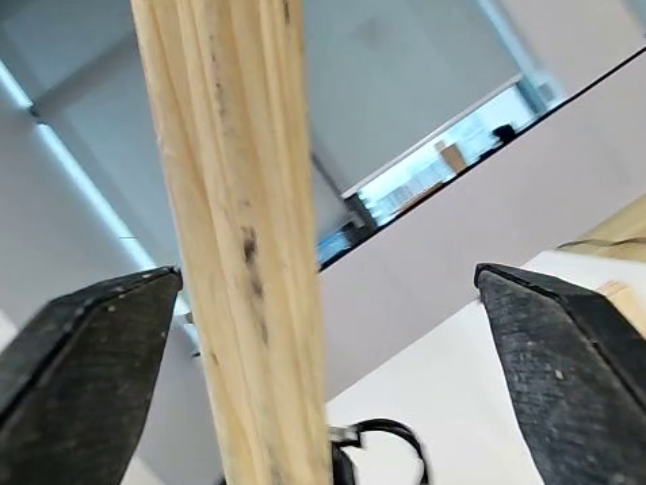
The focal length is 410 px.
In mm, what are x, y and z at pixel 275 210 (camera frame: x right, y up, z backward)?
(-12, 8, -101)

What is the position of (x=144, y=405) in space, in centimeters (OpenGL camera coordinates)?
(-3.6, -3.3, -8.0)

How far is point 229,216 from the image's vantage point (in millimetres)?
97

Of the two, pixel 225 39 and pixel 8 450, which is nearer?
pixel 8 450

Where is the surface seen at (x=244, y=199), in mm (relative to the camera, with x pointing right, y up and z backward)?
(-19, 10, -98)

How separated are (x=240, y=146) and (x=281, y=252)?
0.088 ft

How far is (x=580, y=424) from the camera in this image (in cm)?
6.2

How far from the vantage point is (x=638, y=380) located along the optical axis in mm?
54

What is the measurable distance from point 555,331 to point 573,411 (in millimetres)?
13

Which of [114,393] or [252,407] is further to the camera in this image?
[252,407]

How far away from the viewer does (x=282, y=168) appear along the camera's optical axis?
0.102m

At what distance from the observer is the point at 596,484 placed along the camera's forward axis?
59 millimetres

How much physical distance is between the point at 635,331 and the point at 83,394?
0.279ft

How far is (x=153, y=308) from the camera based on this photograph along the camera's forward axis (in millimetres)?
88

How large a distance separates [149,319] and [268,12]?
74 millimetres

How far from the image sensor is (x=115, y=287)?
79mm

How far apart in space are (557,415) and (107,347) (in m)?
0.076

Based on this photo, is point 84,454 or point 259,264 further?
point 259,264

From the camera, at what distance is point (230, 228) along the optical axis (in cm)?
9.7

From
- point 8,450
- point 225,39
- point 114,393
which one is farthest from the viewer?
point 225,39

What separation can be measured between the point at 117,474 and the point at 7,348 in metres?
0.029

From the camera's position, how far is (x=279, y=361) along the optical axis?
104 mm

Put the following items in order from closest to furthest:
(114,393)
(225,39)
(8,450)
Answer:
(8,450) < (114,393) < (225,39)
